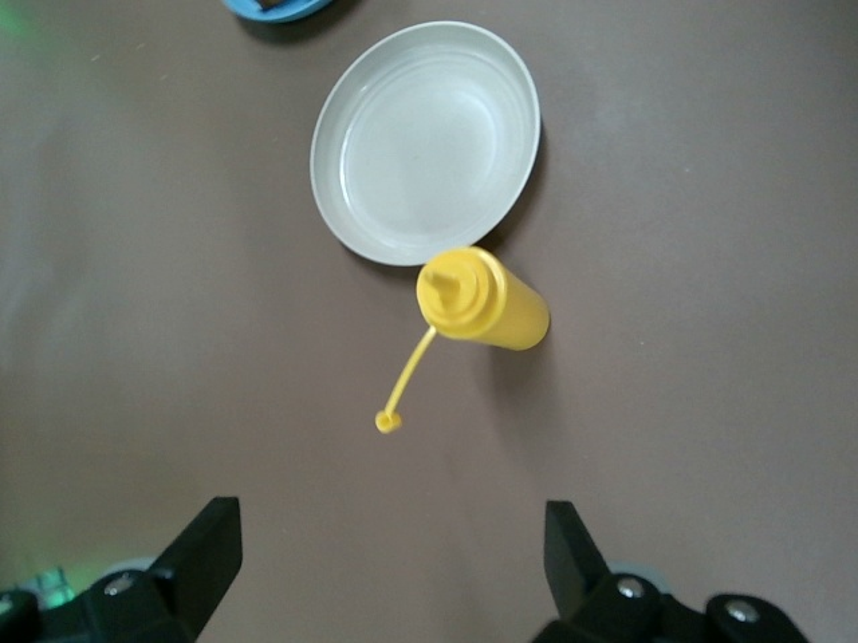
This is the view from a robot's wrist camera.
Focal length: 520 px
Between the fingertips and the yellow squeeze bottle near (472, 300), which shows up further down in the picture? the fingertips
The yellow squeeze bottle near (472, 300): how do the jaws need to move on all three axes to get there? 31 mm right, 60 mm up, 93 mm forward
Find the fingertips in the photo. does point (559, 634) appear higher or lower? lower
